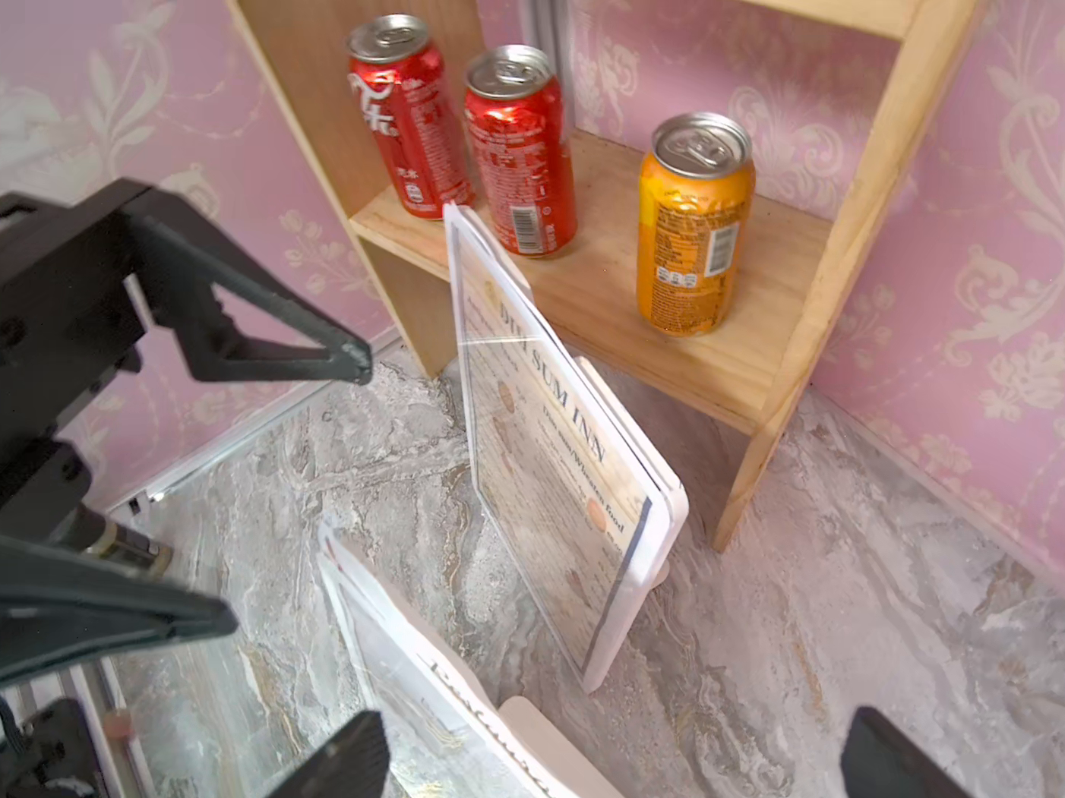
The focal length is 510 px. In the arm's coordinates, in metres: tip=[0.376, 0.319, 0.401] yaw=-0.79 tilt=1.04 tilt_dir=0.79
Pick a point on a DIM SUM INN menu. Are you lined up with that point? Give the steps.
DIM SUM INN menu: pixel (580, 491)
Where the gripper would land, going straight down: (614, 787)
Gap right in the image ≈ -0.020 m
Gap up in the image ≈ 0.127 m
Image right, in the arm's axes = (cos(yaw), sin(yaw)) = (cos(-0.79), sin(-0.79)) = (0.704, -0.710)
Image up, in the arm's axes = (-sin(yaw), cos(yaw)) = (0.710, 0.704)
Move = gap right × image right + gap up × image up = -0.020 × (0.704, -0.710) + 0.127 × (0.710, 0.704) = (0.076, 0.104) m
Goal = tip + move = (0.376, 0.319) + (0.076, 0.104) = (0.452, 0.423) m
Distance to move = √(0.076² + 0.104²) = 0.129 m
Lined up (within 0.02 m)? 0.129 ≥ 0.02, so no
